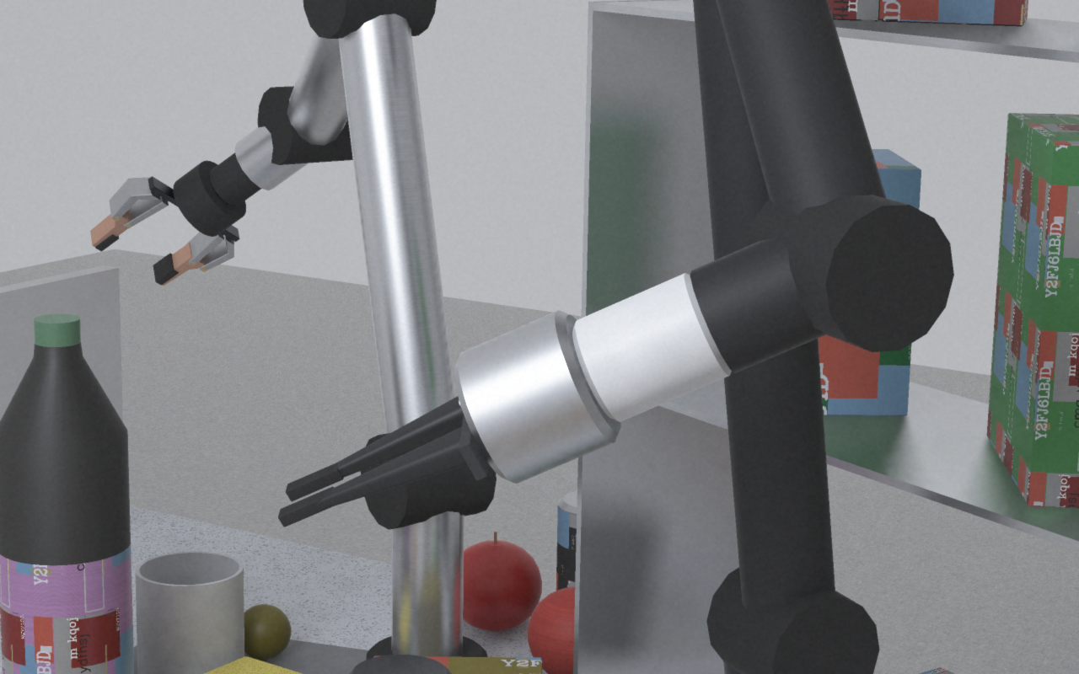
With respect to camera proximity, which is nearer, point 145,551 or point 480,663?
point 480,663

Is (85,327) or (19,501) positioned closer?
(19,501)

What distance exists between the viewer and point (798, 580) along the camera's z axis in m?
1.179

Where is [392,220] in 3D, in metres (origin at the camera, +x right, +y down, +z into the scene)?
(-0.106, -0.084, 1.510)

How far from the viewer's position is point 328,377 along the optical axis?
5.820 m

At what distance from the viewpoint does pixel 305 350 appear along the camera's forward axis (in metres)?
6.138

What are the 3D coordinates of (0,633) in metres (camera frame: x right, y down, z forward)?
(-0.364, 0.200, 1.421)

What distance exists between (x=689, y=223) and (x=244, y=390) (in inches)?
167.92

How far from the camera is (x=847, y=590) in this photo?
164.13 inches

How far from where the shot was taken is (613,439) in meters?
1.028

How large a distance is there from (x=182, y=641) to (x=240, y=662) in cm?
4.6

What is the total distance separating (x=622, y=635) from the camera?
60.55 inches

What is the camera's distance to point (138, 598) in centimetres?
157.0

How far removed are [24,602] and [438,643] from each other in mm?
312

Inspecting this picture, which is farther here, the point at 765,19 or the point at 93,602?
the point at 93,602

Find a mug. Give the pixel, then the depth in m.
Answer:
[189, 612], 1.551 m

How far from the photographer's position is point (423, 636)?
153.8cm

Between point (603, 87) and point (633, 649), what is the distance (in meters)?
0.417
